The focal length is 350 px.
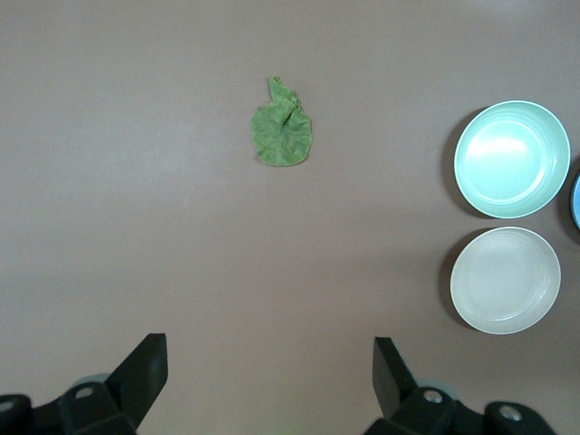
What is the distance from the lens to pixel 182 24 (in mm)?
582

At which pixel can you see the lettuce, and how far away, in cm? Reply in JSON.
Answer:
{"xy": [282, 135], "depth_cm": 60.3}

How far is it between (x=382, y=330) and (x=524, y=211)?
325mm

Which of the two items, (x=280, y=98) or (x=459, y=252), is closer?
(x=280, y=98)

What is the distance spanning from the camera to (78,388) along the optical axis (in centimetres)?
10.9

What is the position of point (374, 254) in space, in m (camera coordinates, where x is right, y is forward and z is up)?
(0.148, 0.634, -0.059)

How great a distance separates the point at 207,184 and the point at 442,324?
501 mm

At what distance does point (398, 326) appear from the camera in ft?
2.14

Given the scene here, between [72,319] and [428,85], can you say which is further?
[72,319]

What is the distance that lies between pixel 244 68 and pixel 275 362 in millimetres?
529

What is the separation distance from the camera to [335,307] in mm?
645

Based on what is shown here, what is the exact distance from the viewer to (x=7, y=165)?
1.991 feet

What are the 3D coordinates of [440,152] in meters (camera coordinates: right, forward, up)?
(0.260, 0.614, 0.121)

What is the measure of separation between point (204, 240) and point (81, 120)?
0.29 metres

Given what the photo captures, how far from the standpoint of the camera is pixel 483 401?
2.206ft

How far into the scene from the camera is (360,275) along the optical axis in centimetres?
63.8

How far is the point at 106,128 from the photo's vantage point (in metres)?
0.60

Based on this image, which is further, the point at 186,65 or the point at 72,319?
the point at 72,319
